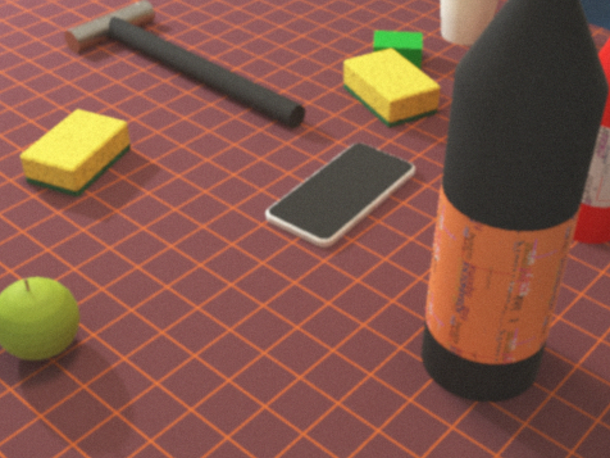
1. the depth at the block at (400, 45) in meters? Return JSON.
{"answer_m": 0.986}
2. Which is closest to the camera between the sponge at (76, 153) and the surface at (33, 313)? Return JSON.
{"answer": "surface at (33, 313)"}
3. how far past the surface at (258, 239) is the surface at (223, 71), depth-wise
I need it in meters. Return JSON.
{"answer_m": 0.178}
